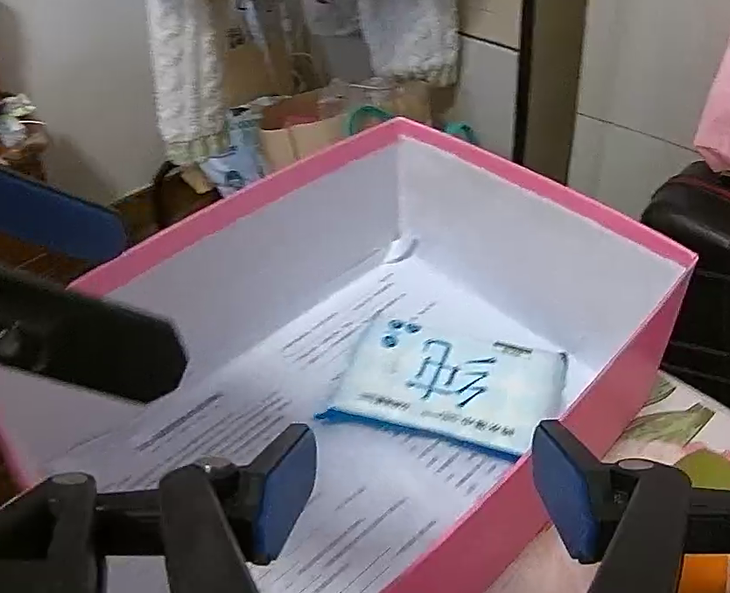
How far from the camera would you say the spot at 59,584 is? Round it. 6 cm
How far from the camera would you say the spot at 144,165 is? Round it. 162 cm
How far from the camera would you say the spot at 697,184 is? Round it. 78 cm
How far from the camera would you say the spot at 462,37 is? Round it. 120 cm
